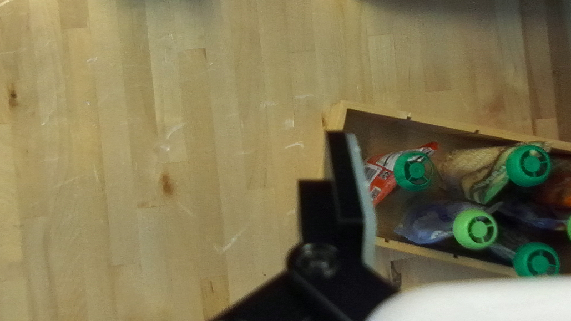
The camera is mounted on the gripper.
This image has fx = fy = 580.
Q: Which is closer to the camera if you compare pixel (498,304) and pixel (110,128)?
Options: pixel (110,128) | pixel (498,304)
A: pixel (498,304)
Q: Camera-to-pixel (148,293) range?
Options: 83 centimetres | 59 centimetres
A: 59 centimetres
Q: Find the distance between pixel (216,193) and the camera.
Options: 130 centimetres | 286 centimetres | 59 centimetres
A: 59 centimetres
